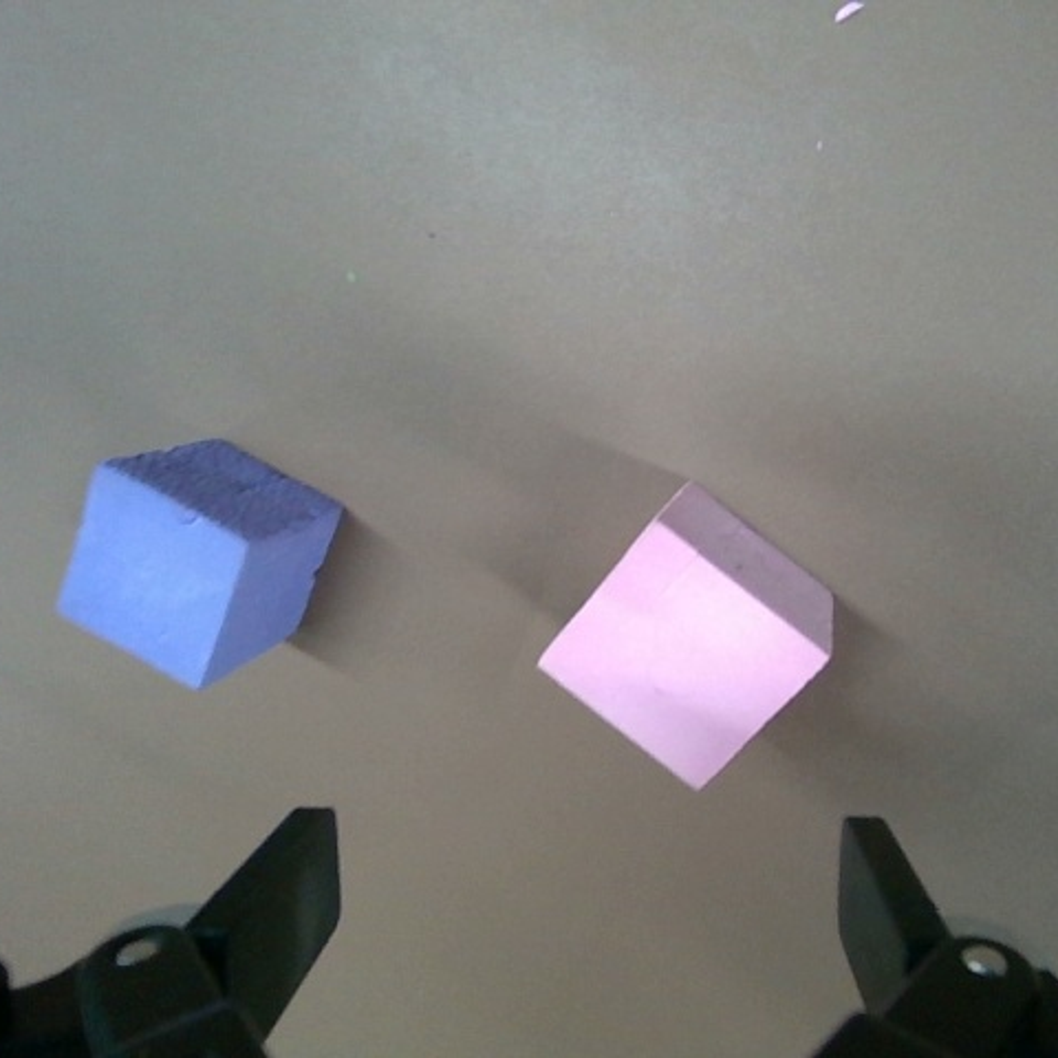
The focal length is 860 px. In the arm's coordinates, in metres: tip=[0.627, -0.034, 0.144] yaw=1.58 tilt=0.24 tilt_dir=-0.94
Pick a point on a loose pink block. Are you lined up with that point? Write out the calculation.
Loose pink block: pixel (693, 640)
Spot straight below the gripper: (668, 681)
Offset right in the image: about 0.007 m
Offset up in the image: about 0.013 m
Image right, in the arm's axes = (cos(yaw), sin(yaw)) = (cos(1.58), sin(1.58)) = (-0.009, 1.000)
Image up, in the arm's axes = (-sin(yaw), cos(yaw)) = (-1.000, -0.009)
Move = offset right * image right + offset up * image up = 0.007 * (-0.009, 1.000) + 0.013 * (-1.000, -0.009) = (-0.013, 0.007) m
Goal = tip + move = (0.627, -0.034) + (-0.013, 0.007) = (0.614, -0.027) m
Length of the move = sqrt((-0.013)^2 + 0.007^2) = 0.015 m
Lined up (within 0.02 m)? 0.015 < 0.02, so yes
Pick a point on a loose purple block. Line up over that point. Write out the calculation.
Loose purple block: pixel (195, 565)
Spot straight below the gripper: (668, 681)
Offset right in the image: about -0.156 m
Offset up in the image: about 0.029 m
Image right, in the arm's axes = (cos(yaw), sin(yaw)) = (cos(1.58), sin(1.58)) = (-0.009, 1.000)
Image up, in the arm's axes = (-sin(yaw), cos(yaw)) = (-1.000, -0.009)
Move = offset right * image right + offset up * image up = -0.156 * (-0.009, 1.000) + 0.029 * (-1.000, -0.009) = (-0.028, -0.156) m
Goal = tip + move = (0.627, -0.034) + (-0.028, -0.156) = (0.599, -0.190) m
Length of the move = sqrt((-0.028)^2 + (-0.156)^2) = 0.158 m
Lined up already (within 0.02 m)? 0.158 >= 0.02, so no
